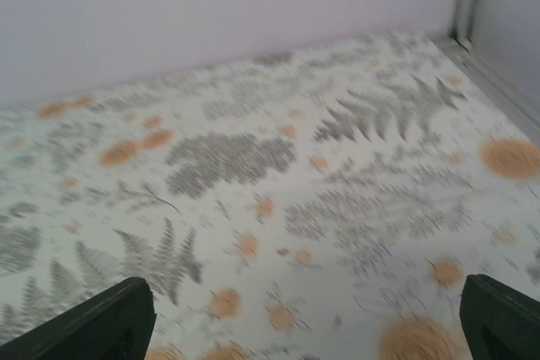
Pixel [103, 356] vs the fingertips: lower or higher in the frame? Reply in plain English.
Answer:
Pixel [103, 356] is lower in the frame.
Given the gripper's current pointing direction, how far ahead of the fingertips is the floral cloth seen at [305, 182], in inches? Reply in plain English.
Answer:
6.8 inches from the fingertips.
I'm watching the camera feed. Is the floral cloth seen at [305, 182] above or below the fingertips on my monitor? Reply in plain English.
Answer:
In the image, the floral cloth seen at [305, 182] is above the fingertips.
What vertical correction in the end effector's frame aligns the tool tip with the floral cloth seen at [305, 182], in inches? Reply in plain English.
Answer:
Move 1.9 inches down.
